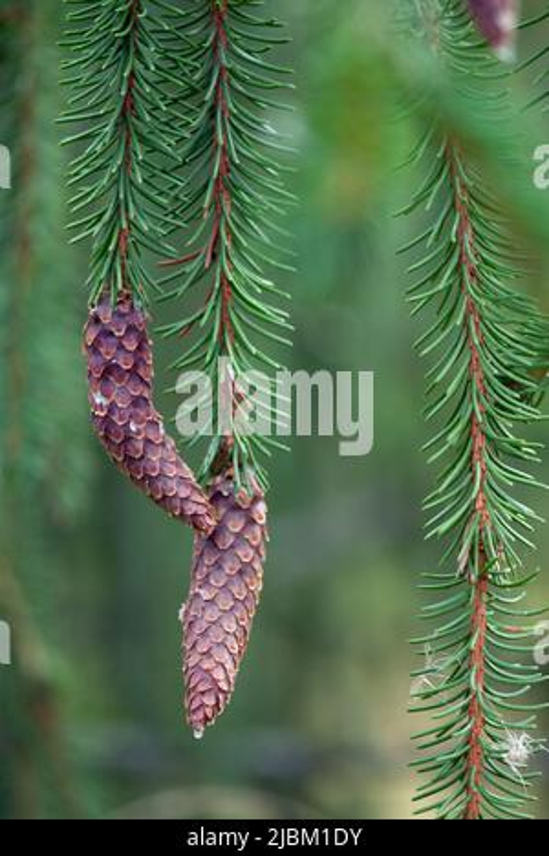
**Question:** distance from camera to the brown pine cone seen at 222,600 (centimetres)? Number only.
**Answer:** 59.7

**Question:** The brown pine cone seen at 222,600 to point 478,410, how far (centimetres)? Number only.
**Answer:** 10.3

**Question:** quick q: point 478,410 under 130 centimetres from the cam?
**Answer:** Yes

